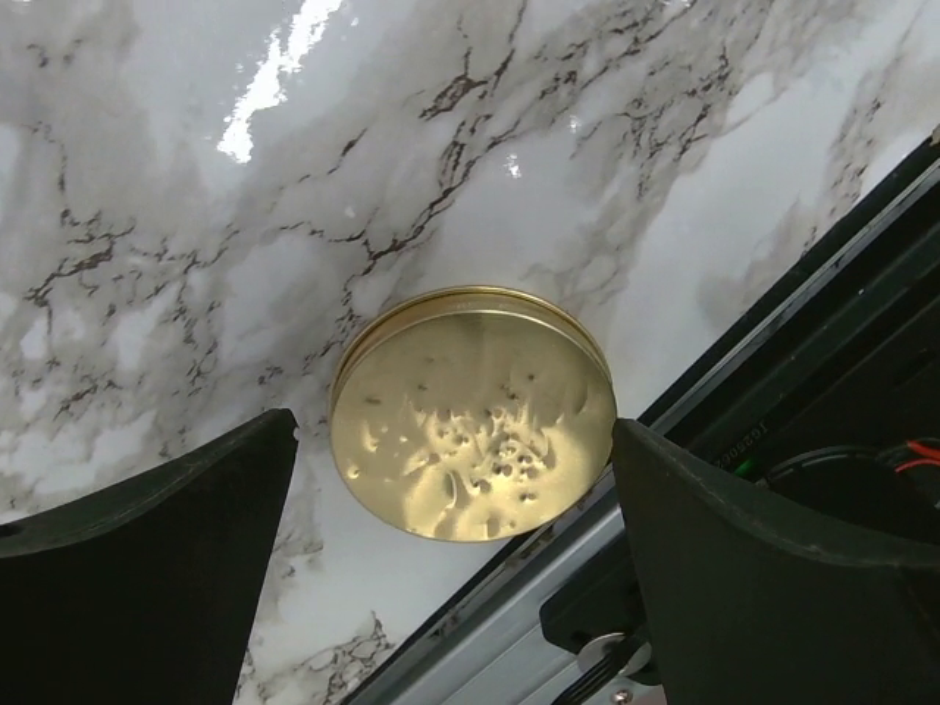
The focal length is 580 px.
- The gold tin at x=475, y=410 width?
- About 7.9 cm
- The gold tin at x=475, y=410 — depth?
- About 15.9 cm
